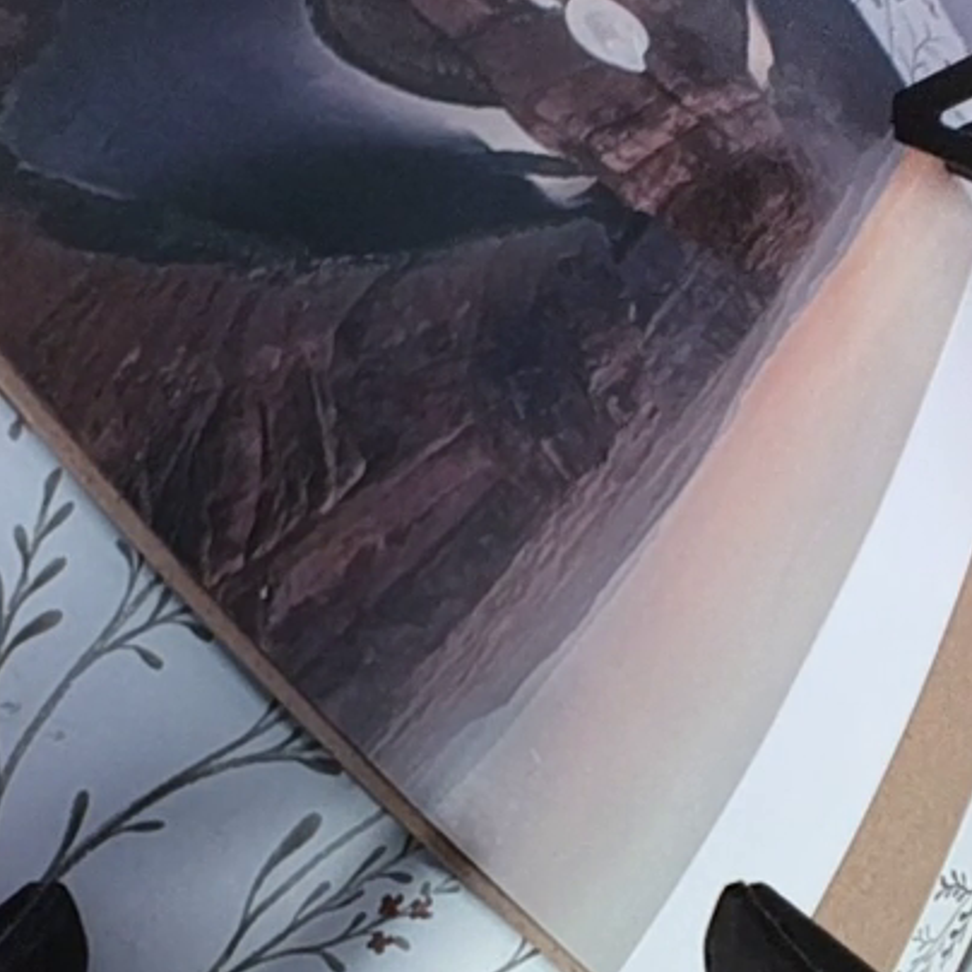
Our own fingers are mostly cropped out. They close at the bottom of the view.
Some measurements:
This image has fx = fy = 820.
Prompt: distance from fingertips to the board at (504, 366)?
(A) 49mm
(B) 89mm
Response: B

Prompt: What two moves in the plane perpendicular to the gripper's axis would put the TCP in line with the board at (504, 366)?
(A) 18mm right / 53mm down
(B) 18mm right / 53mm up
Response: B

